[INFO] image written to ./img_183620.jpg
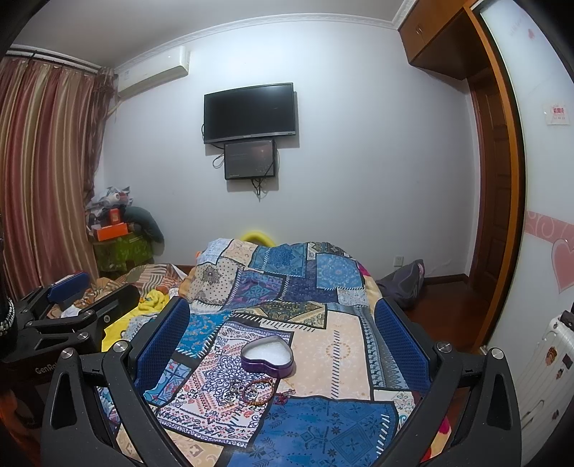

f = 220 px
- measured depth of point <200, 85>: 1.53 m.
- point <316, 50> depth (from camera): 1.36 m.
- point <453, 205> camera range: 1.54 m.
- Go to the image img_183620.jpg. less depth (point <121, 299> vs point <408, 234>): Point <121, 299>.
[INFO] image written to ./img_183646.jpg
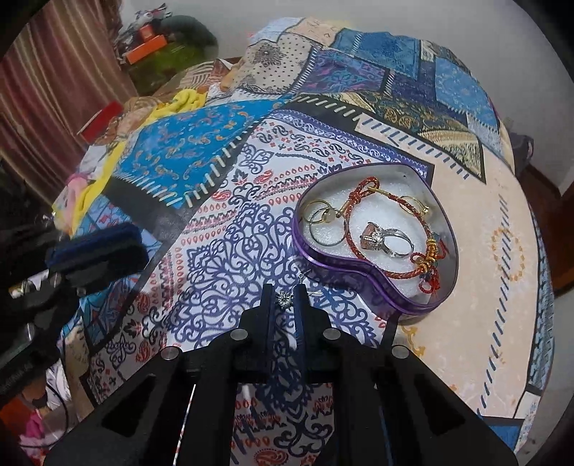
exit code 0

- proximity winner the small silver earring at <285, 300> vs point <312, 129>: The small silver earring at <285, 300>.
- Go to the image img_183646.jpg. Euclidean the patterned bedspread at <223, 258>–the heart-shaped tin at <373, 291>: 0.09 m.
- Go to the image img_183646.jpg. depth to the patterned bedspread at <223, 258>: 0.14 m.
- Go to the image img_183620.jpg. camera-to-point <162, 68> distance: 1.38 m.
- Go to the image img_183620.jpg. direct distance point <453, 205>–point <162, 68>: 2.96 m.
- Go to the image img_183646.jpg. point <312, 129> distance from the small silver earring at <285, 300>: 0.16 m.
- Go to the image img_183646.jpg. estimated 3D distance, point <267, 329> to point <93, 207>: 0.23 m.
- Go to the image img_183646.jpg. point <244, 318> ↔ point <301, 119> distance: 0.18 m.
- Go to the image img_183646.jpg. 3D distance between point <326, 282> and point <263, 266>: 0.04 m.
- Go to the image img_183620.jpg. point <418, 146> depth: 1.47 m.
